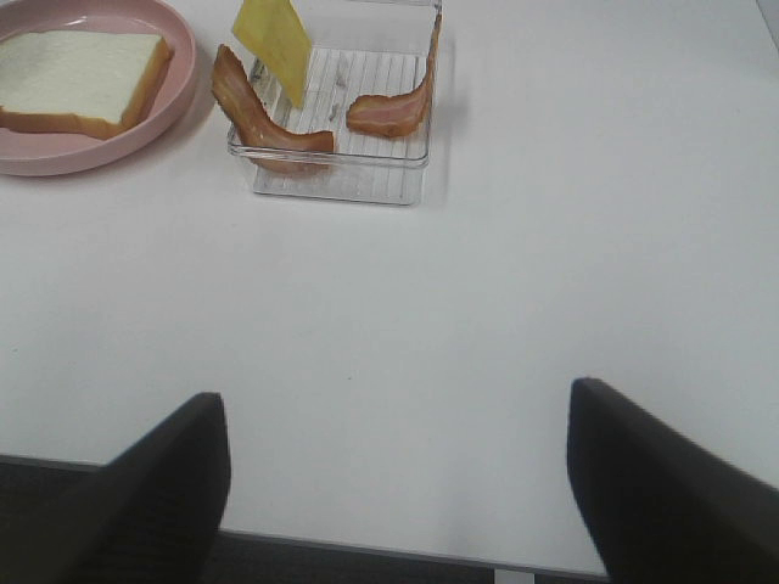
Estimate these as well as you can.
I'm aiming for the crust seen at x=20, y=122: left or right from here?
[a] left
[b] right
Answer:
[a]
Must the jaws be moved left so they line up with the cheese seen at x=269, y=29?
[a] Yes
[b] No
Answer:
[a]
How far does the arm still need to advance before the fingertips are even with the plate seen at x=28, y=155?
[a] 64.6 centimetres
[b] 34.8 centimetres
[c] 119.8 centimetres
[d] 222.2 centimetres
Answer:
[b]
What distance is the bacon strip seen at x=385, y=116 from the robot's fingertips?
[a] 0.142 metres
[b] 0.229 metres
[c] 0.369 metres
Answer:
[c]
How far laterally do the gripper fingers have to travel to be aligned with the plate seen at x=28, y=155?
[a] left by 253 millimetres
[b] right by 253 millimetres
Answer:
[a]
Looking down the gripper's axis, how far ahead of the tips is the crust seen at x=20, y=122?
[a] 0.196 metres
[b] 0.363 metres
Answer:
[b]
